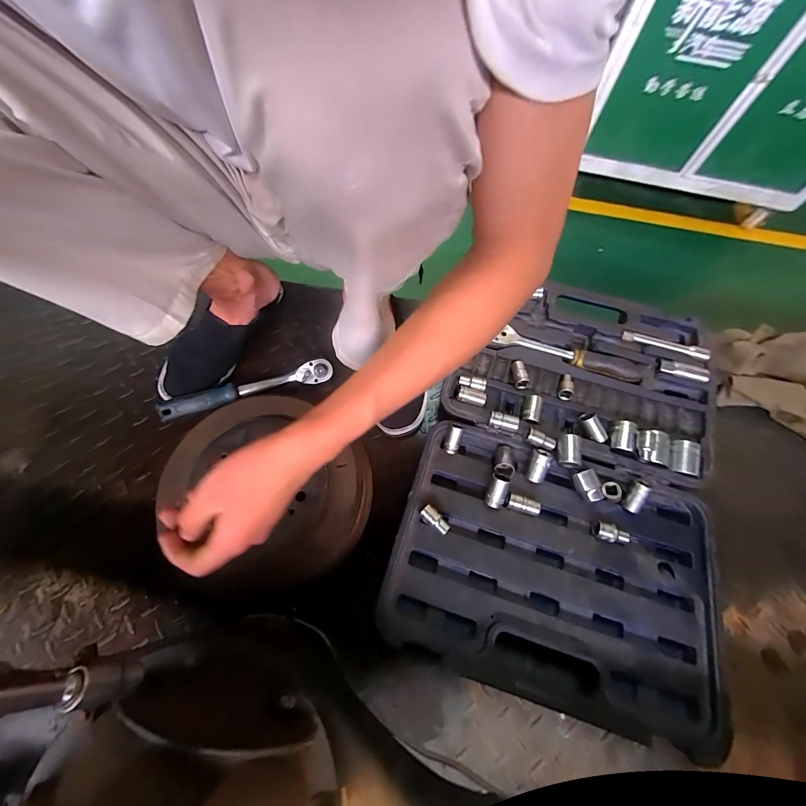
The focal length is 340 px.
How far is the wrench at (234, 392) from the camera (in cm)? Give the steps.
Opposite edges: (158, 415), (332, 367)
Actual size across the view ≈ 26.9 cm
Apparent size = √((332 − 158)² + (415 − 367)²) = 180 px
Distance = focal length × actual size / apparent size = 340 × 26.9 / 180 = 50.8 cm
